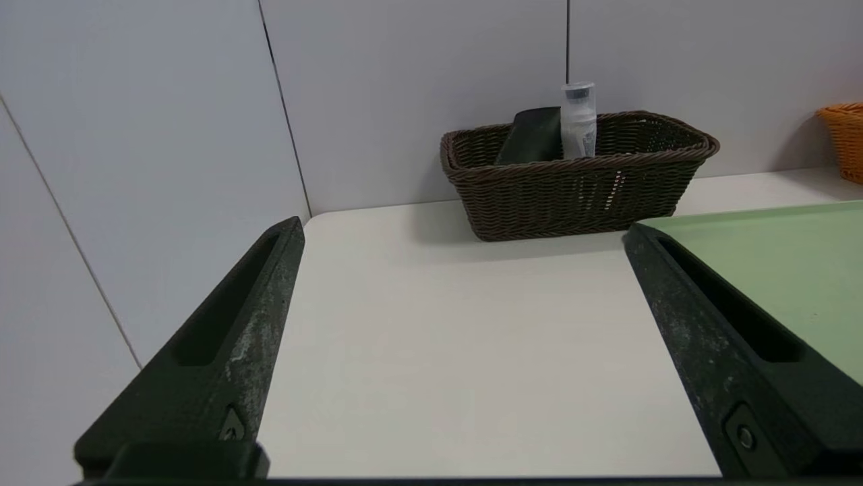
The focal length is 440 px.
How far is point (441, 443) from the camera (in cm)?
27.2
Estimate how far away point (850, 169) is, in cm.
55.7
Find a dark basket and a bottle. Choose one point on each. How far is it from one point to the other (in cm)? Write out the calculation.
Dark basket: pixel (555, 198), depth ≈ 48.0 cm
Bottle: pixel (580, 102), depth ≈ 48.4 cm
Gap across the image ≈ 11.1 cm
Depth gap = 48.4 − 48.0 = 0.4 cm
Straight-line distance = √(gap across the image² + depth gap²) = √(11.1² + 0.4²) = 11.1 cm
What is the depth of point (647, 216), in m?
0.50
